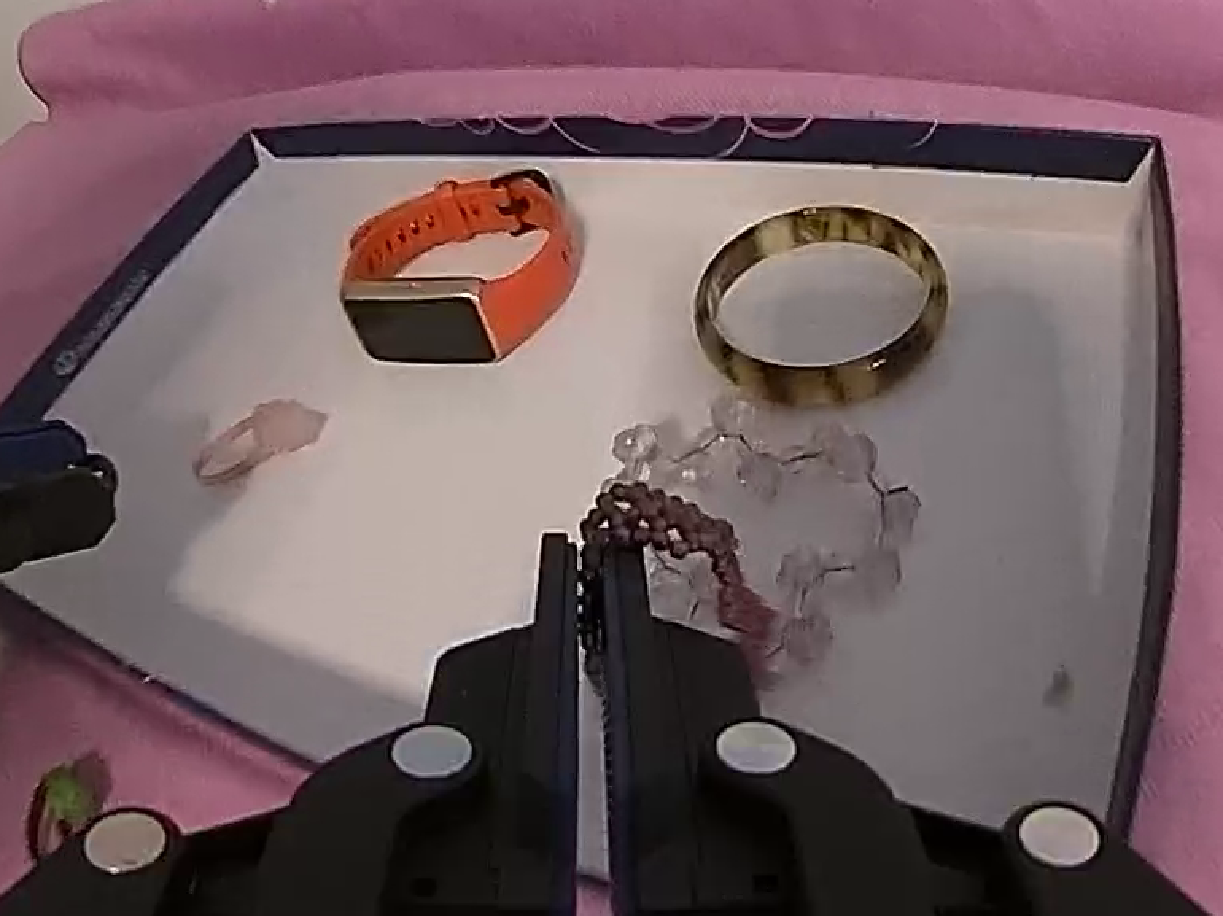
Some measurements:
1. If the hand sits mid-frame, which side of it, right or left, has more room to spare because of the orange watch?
right
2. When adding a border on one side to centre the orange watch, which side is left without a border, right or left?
right
